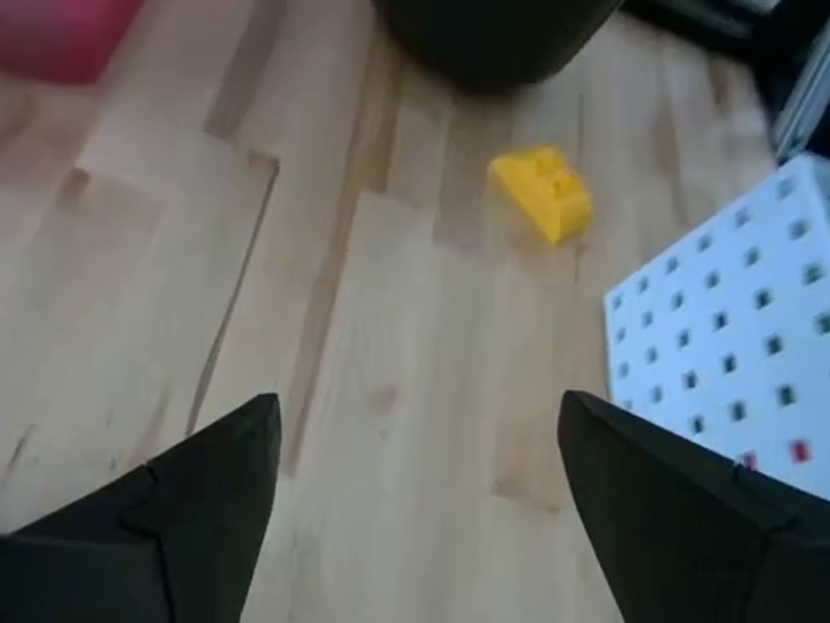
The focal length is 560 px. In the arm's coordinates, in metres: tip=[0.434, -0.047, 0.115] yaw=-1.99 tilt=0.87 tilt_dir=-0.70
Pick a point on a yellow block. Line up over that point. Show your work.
Yellow block: at (533, 172)
Where the gripper would land: (301, 509)
Error right in the picture ≈ 0.120 m
Error up in the picture ≈ 0.187 m
Picture right, in the arm's axes = (cos(yaw), sin(yaw)) = (cos(-1.99), sin(-1.99)) = (-0.407, -0.913)
Picture up, in the arm's axes = (-sin(yaw), cos(yaw)) = (0.913, -0.407)
Move = error right × picture right + error up × picture up = 0.120 × (-0.407, -0.913) + 0.187 × (0.913, -0.407) = (0.122, -0.186) m
New position = tip + move = (0.434, -0.047) + (0.122, -0.186) = (0.556, -0.233) m
Distance to move = √(0.122² + (-0.186)²) = 0.222 m
Lined up before the move (within 0.02 m)? 0.222 ≥ 0.02, so no
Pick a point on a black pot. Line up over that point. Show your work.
Black pot: at (495, 44)
Where the gripper would land: (301, 509)
Error right in the picture ≈ 0.087 m
Error up in the picture ≈ 0.248 m
Picture right, in the arm's axes = (cos(yaw), sin(yaw)) = (cos(-1.99), sin(-1.99)) = (-0.407, -0.913)
Picture up, in the arm's axes = (-sin(yaw), cos(yaw)) = (0.913, -0.407)
Move = error right × picture right + error up × picture up = 0.087 × (-0.407, -0.913) + 0.248 × (0.913, -0.407) = (0.191, -0.180) m
New position = tip + move = (0.434, -0.047) + (0.191, -0.180) = (0.625, -0.227) m
Distance to move = √(0.191² + (-0.180)²) = 0.262 m
Lined up before the move (within 0.02 m)? 0.262 ≥ 0.02, so no
